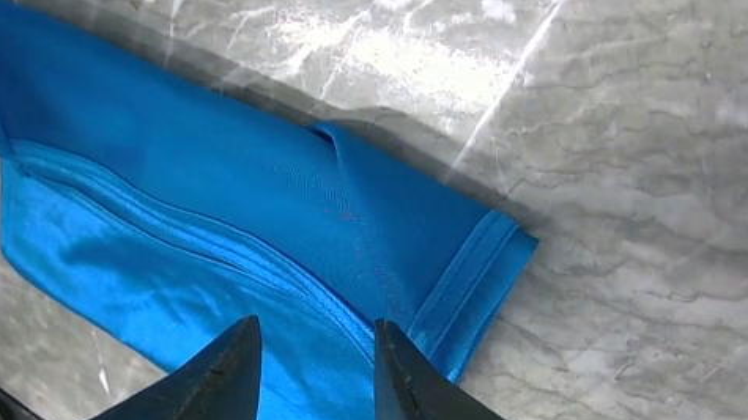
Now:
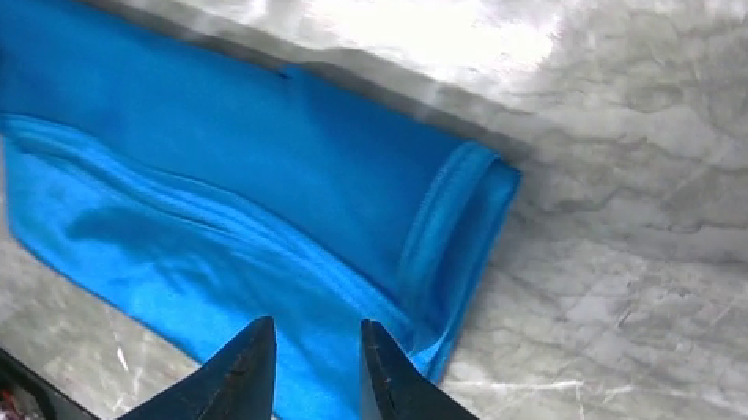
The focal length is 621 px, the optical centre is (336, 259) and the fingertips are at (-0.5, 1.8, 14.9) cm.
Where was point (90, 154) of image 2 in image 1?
[99, 184]
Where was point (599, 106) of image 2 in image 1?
[614, 186]
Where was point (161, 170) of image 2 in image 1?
[174, 206]
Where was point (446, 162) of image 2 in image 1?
[474, 226]
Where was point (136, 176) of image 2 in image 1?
[146, 209]
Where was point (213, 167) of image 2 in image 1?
[234, 210]
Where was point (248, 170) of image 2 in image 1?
[270, 215]
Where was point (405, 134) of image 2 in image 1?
[435, 198]
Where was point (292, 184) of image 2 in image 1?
[316, 233]
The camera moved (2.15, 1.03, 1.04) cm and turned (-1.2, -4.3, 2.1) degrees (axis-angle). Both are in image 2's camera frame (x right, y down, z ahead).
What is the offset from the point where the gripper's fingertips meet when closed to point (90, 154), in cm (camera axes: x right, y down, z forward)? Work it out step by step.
Match in image 1: (99, 184)
Lens distortion: small
Corrected for the turn = (99, 184) rotated by (1.2, 4.3, -2.1) degrees = (148, 181)
Shift in x = 148 − 90 = 58 px
Pixels from centre = 148 − 336 = -188 px
Depth = (focal length × move right − pixels from centre × move ahead) / shift = (621 × 2.15 − (-188) × 1.04) / 58 = (1335.15 − (-195.52)) / 58 = 1530.67 / 58 = 26.4 cm
Right of the camera = (x − centre x) × depth / focal length = (90 − 336) × 26.4 / 621 = -10.5 cm
Down from the camera = (y − centre y) × depth / focal length = (154 − 259) × 26.4 / 621 = -4.5 cm
Offset = (right, down, depth) − fingertips = (-10.5, -4.5, 26.4) − (-0.5, 1.8, 14.9) = (-10.0, -6.3, 11.5) cm
If I closed now, would that point be between the fingertips? no
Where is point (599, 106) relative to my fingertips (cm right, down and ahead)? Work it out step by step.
Match in image 1: (614, 186)
Lens distortion: small
Corrected for the turn = (614, 186) rotated by (1.2, 4.3, -2.1) degrees = (670, 158)
Shift in x = 670 − 599 = 71 px
Pixels from centre = 670 − 336 = 334 px
Depth = (focal length × move right − pixels from centre × move ahead) / shift = (621 × 2.15 − 334 × 1.04) / 71 = (1335.15 − 347.36) / 71 = 987.79 / 71 = 13.9 cm
Right of the camera = (x − centre x) × depth / focal length = (599 − 336) × 13.9 / 621 = 5.9 cm
Down from the camera = (y − centre y) × depth / focal length = (106 − 259) × 13.9 / 621 = -3.4 cm
Offset = (right, down, depth) − fingertips = (5.9, -3.4, 13.9) − (-0.5, 1.8, 14.9) = (6.4, -5.2, -1.0) cm
If I closed now, would that point be between the fingertips? no
